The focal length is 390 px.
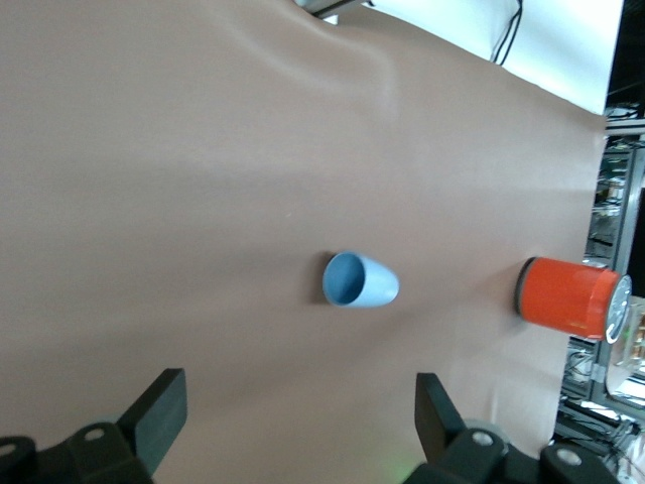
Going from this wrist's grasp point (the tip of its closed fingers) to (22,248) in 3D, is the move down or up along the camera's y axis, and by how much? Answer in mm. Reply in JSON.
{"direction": "up", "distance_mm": 60}

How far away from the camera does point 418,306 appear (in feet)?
2.456

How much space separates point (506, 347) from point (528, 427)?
0.405 m

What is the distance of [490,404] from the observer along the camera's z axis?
3.376 feet

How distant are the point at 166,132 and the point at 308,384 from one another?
40.5 cm

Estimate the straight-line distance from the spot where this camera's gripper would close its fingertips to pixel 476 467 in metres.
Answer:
0.084

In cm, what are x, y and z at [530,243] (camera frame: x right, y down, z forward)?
(54.3, -0.7, 103.0)

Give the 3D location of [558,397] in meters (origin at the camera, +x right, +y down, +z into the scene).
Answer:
(0.838, 0.544, 1.391)

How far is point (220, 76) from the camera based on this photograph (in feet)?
1.432

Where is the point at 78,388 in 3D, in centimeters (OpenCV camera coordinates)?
(-25.1, 14.4, 39.2)

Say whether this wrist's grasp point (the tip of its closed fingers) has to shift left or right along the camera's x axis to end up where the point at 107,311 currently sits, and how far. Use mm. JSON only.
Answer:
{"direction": "left", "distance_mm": 214}

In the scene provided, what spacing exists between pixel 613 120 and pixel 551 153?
0.421 meters

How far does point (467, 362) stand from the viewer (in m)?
0.910

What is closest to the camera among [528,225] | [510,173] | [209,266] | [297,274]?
[209,266]

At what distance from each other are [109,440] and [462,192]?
2.530 ft

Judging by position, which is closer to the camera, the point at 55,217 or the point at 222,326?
the point at 55,217

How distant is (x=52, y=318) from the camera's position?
1.212ft

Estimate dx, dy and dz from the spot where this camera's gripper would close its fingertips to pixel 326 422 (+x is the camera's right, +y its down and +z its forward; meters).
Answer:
(0.011, 0.225, 0.469)

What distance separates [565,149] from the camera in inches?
42.72

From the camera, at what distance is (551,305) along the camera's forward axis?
0.948 meters

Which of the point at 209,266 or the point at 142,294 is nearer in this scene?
the point at 142,294

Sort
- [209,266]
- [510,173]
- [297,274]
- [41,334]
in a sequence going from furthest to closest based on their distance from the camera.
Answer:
[510,173] → [297,274] → [209,266] → [41,334]

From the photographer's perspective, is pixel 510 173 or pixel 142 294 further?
pixel 510 173

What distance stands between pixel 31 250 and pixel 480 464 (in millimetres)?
401

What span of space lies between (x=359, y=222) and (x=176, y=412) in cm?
48.6

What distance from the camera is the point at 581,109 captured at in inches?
43.85

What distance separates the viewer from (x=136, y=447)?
0.117 meters
